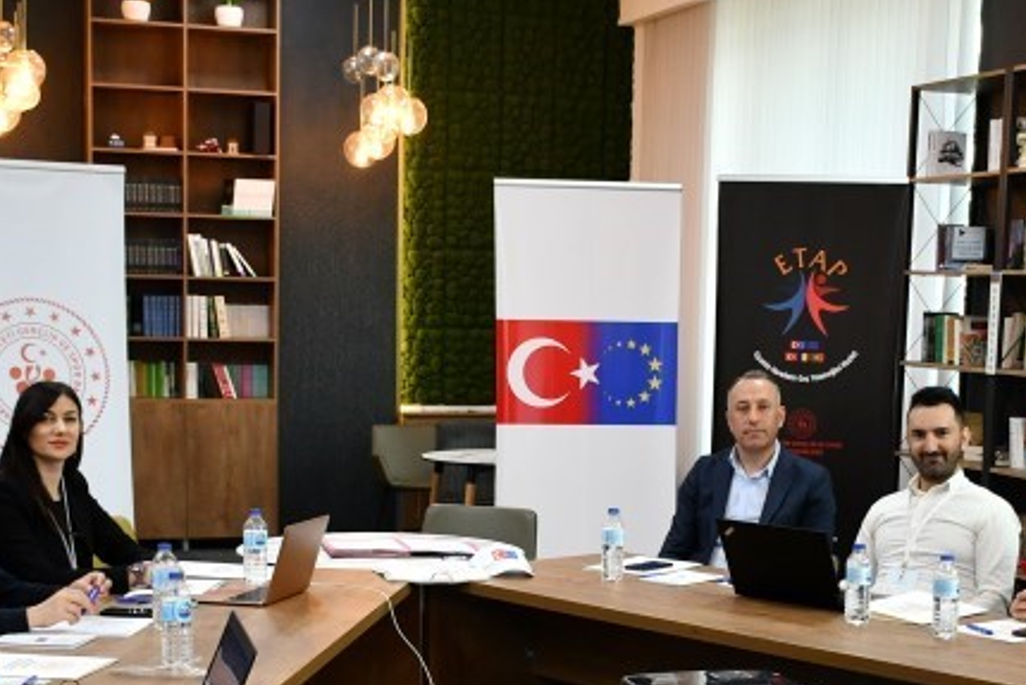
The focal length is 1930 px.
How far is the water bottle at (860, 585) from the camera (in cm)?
488.5
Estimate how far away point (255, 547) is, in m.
5.31
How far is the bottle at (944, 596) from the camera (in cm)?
472.4
